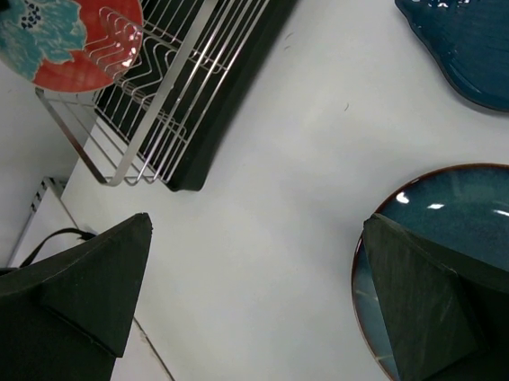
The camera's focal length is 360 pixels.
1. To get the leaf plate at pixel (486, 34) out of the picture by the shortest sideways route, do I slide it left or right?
right
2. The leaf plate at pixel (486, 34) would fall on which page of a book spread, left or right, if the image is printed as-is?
right
